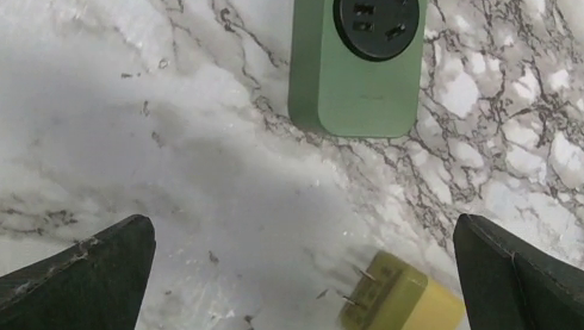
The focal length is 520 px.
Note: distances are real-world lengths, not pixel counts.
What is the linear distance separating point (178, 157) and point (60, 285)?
4.35 inches

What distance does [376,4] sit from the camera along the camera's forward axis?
0.191 meters

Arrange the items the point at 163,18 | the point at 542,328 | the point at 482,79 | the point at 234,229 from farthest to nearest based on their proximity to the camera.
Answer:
1. the point at 482,79
2. the point at 234,229
3. the point at 163,18
4. the point at 542,328

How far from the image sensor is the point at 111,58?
0.191 metres

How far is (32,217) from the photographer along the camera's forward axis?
191mm

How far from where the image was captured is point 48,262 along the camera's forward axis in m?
0.106

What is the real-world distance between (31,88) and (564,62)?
0.256 m

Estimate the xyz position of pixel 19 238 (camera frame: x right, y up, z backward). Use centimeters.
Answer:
(-9.6, -2.6, -19.0)

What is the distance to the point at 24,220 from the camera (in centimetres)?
19.0

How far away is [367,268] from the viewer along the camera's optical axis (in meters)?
0.246

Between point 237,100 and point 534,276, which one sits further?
point 237,100

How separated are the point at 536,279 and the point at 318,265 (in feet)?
0.487

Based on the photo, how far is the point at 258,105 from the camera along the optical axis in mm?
214

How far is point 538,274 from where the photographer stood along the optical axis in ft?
0.311

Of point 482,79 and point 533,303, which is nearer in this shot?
point 533,303

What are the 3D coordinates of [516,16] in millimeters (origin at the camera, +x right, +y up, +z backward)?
(115, 76, -254)

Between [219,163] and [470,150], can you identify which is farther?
[470,150]

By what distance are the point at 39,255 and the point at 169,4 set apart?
10.3cm

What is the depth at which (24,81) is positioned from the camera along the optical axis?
183mm

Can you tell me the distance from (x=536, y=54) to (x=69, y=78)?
8.78 inches

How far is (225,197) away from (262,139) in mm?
28

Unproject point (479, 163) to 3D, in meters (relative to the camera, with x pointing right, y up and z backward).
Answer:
(0.098, 0.001, -0.261)

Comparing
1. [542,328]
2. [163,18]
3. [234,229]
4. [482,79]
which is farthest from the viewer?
[482,79]
